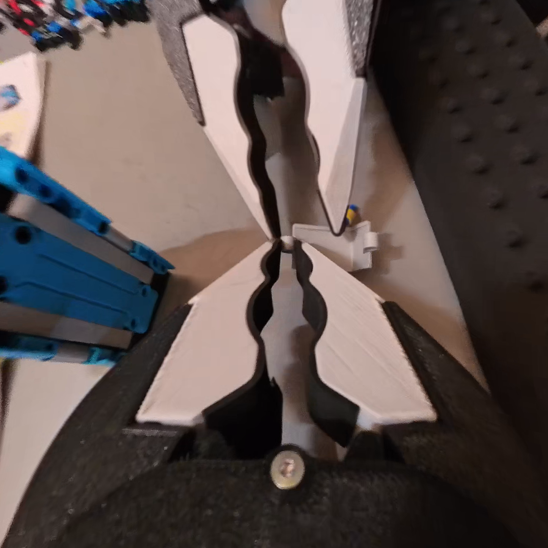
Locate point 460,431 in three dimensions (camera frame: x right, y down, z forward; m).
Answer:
(0.038, 0.031, 0.059)

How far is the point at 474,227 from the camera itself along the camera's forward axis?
14.7 centimetres

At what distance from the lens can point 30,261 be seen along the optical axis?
100mm

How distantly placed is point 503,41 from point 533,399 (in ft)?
0.686

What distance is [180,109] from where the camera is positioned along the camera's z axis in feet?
0.777

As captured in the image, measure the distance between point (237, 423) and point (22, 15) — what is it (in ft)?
1.425

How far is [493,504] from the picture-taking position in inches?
1.92

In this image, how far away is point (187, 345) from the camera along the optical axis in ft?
0.268

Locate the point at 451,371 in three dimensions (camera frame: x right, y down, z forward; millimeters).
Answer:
(43, 23, 71)

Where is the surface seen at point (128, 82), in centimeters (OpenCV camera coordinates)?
(-11.8, -15.8, 25.7)

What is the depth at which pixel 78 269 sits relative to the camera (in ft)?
0.385

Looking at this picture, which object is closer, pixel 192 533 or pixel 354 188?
pixel 192 533

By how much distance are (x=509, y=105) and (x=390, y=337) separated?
172 millimetres

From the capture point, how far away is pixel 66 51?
0.286 m

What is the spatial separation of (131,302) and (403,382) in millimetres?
125

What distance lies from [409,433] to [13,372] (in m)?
0.218

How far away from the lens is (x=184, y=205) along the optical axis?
20.6 centimetres

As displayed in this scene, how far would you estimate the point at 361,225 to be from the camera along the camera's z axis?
0.151 m

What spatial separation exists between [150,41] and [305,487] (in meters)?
0.344
